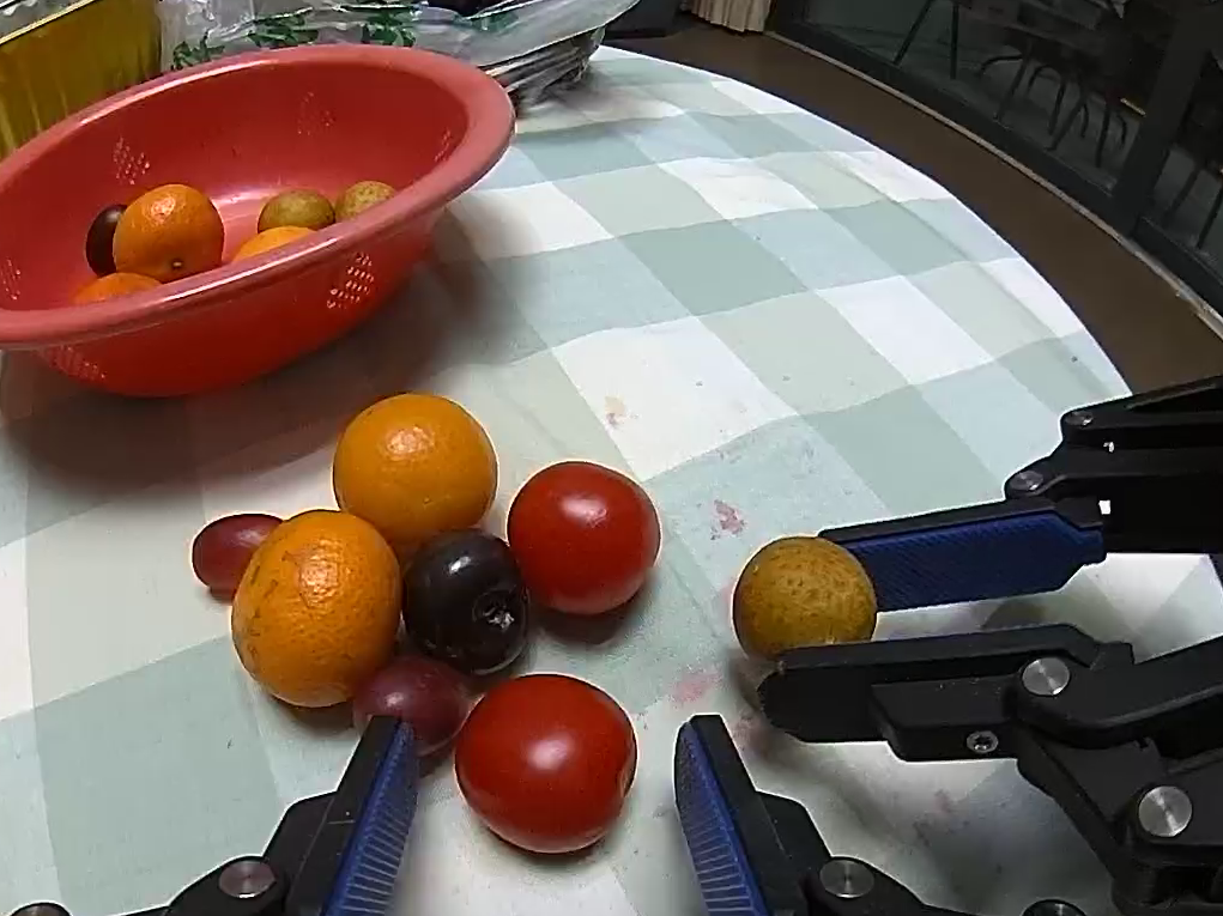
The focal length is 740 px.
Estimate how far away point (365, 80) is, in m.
0.239
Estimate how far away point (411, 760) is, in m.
0.120
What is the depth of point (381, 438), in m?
0.148
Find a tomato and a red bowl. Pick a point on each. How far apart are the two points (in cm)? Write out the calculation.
Tomato: at (546, 762), depth ≈ 11.7 cm
Red bowl: at (376, 83), depth ≈ 23.8 cm
Difference in the image plane ≈ 22.3 cm
Depth difference = 23.8 − 11.7 = 12.1 cm
Straight-line distance = √(difference in the image plane² + depth difference²) = √(22.3² + 12.1²) = 25.4 cm
